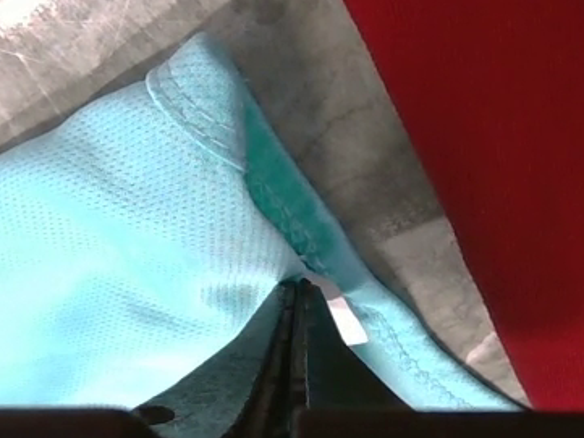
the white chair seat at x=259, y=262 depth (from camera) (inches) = not in the image
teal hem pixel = x=67, y=273
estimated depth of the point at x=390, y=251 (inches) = 5.9
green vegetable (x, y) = green vegetable not visible
